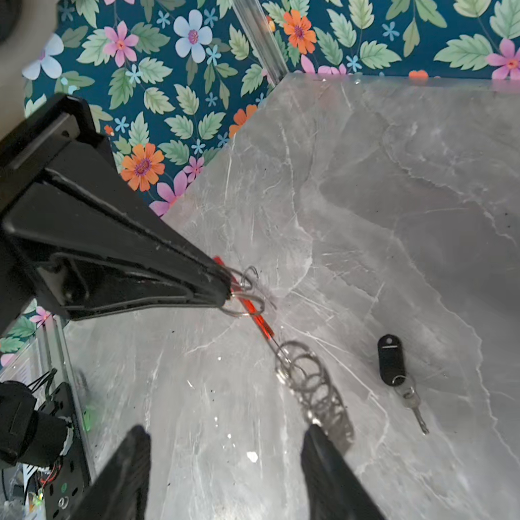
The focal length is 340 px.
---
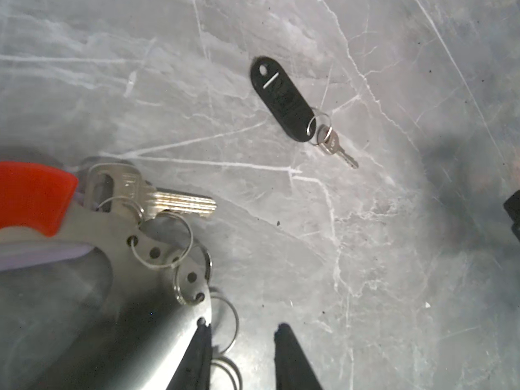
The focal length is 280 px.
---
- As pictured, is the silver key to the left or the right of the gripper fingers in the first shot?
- Right.
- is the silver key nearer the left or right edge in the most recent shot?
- Left.
